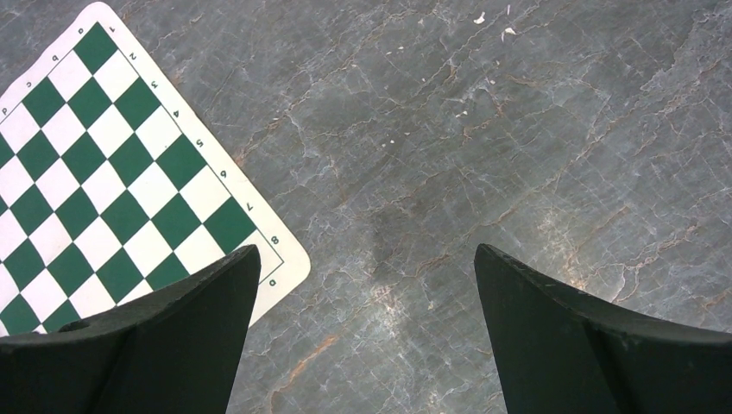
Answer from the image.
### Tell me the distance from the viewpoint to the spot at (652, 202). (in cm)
26.5cm

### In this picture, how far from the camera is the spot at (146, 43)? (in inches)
13.6in

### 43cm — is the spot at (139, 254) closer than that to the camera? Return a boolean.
True

